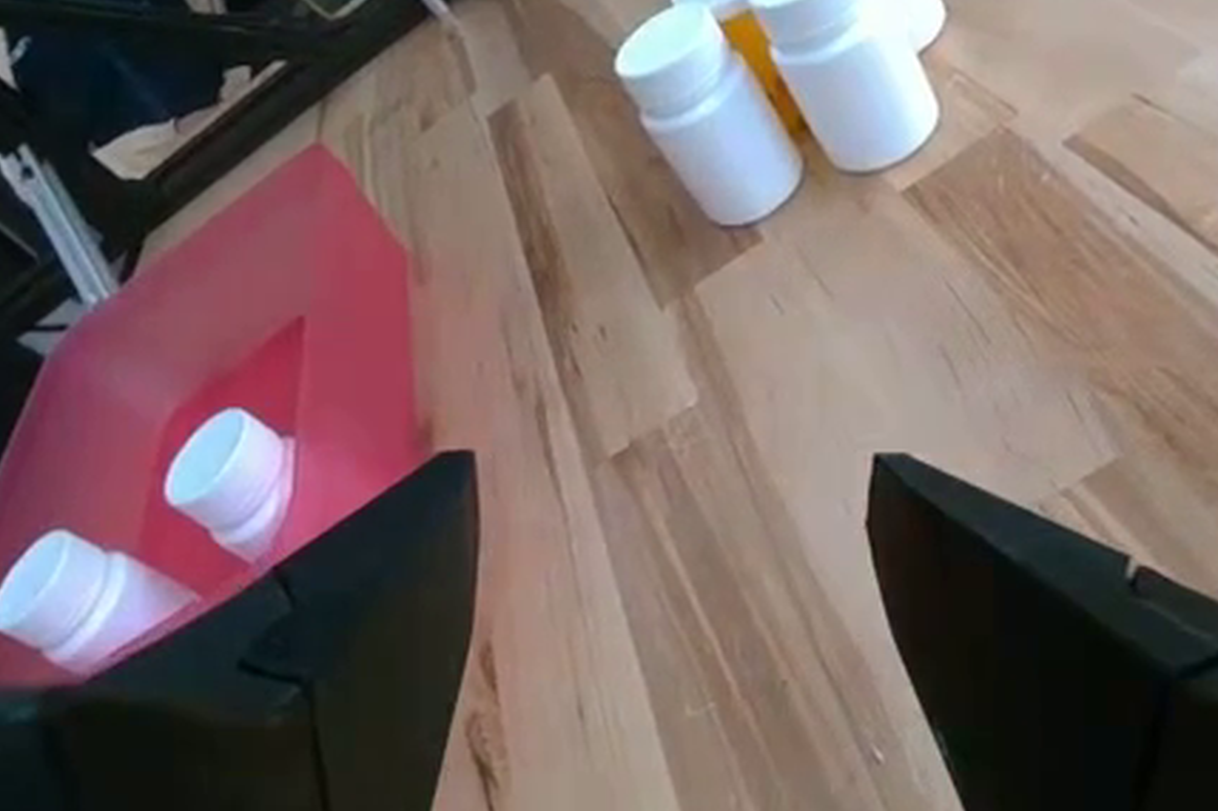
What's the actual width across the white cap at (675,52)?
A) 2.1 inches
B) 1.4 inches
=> B)
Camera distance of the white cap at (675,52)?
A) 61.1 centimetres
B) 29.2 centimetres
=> B)
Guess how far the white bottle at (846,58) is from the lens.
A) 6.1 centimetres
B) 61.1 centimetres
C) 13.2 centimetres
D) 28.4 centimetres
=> D)
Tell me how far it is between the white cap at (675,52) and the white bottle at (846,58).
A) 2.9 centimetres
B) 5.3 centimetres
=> B)
